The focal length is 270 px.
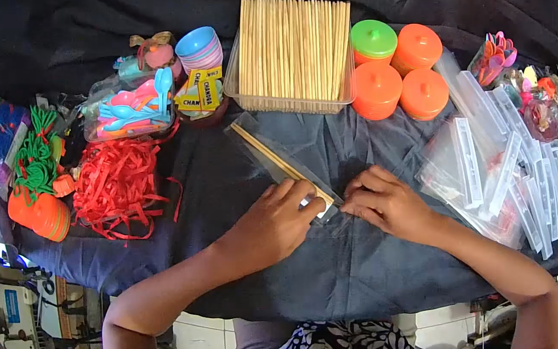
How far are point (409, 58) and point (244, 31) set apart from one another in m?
0.282

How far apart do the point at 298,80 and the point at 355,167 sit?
0.160 metres

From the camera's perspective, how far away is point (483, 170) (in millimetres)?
350

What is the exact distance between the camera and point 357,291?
313 millimetres

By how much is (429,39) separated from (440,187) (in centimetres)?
25.1

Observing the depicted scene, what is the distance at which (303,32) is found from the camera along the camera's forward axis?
38.4 cm

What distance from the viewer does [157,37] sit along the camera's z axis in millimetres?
380

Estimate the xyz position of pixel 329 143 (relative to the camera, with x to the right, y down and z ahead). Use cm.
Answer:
(7.8, -4.7, 40.1)

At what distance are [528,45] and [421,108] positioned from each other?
15.45 inches

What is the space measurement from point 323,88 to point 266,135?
0.115 meters

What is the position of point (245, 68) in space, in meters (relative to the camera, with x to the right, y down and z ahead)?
(-0.057, -0.167, 0.397)

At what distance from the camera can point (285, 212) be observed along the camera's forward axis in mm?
296

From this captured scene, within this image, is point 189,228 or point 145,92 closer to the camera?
point 189,228

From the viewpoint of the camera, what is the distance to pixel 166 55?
41.8 centimetres

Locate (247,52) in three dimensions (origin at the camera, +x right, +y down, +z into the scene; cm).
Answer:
(-5.5, -19.4, 39.2)

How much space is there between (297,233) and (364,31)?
0.331 m

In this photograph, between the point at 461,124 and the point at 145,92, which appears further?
the point at 145,92

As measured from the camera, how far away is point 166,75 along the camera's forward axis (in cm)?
40.7

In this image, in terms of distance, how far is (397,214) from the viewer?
29.4cm

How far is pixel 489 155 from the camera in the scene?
0.348 meters
